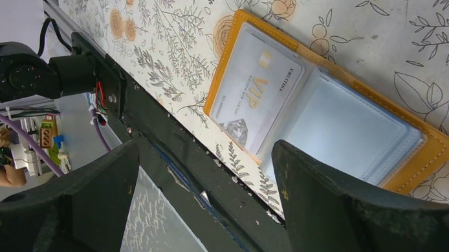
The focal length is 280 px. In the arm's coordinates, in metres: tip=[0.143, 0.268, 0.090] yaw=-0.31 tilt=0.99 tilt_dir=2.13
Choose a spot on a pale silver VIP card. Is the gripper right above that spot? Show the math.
Pale silver VIP card: at (262, 75)
Going straight down, the gripper lands at: (285, 115)
Gap right in the picture ≈ -0.022 m
Gap up in the picture ≈ 0.026 m
Picture right, in the arm's axes = (cos(yaw), sin(yaw)) = (cos(-0.31), sin(-0.31)) = (0.952, -0.305)
Picture up, in the arm's axes = (-sin(yaw), cos(yaw)) = (0.305, 0.952)
Move = gap right · picture right + gap up · picture up = -0.022 · (0.952, -0.305) + 0.026 · (0.305, 0.952) = (-0.013, 0.031) m
New position = tip + move = (0.143, 0.268) + (-0.013, 0.031) = (0.130, 0.299) m
Distance to move = √((-0.013)² + 0.031²) = 0.034 m
Lined up (within 0.02 m)? 0.034 ≥ 0.02, so no
